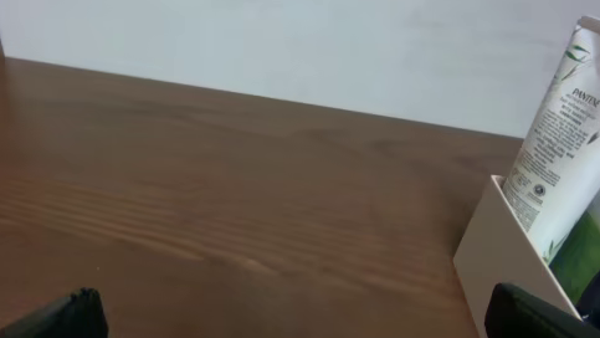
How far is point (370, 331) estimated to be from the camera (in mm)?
291

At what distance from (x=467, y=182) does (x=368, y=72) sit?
210 mm

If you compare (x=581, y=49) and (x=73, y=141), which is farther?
(x=73, y=141)

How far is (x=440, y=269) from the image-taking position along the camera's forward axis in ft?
1.165

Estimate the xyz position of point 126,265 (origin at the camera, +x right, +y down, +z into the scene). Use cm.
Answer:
(-13.7, 7.6, 31.2)

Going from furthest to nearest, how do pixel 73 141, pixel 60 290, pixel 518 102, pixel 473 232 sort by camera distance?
pixel 518 102 > pixel 73 141 > pixel 473 232 > pixel 60 290

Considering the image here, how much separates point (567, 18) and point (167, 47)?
54.7cm

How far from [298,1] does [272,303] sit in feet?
1.341

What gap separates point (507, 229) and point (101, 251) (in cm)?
30.6

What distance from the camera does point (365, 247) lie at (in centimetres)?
36.4

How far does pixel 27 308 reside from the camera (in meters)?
0.269

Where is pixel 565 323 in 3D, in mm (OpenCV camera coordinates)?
(49, 29, 76)

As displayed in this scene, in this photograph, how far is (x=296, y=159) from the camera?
0.479m

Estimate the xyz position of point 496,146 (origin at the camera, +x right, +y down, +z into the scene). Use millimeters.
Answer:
(276, -32, 574)

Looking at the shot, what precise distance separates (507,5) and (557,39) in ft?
0.270

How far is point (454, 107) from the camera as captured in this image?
59.6cm

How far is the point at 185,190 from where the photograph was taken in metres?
0.402

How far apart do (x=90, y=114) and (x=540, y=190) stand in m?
0.499

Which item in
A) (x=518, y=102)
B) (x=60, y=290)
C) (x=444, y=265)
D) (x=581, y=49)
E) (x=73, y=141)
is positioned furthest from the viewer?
(x=518, y=102)

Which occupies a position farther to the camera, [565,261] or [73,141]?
[73,141]

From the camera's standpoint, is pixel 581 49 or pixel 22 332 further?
pixel 581 49

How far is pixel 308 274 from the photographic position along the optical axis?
0.330 metres

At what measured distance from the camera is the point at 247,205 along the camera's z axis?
1.295 feet
